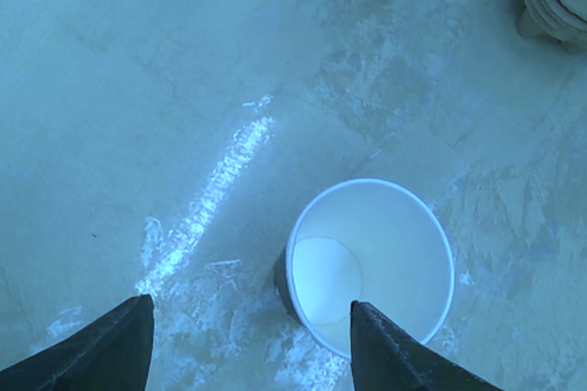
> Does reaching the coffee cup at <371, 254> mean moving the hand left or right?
right
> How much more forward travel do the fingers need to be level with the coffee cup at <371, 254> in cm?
about 13.7 cm
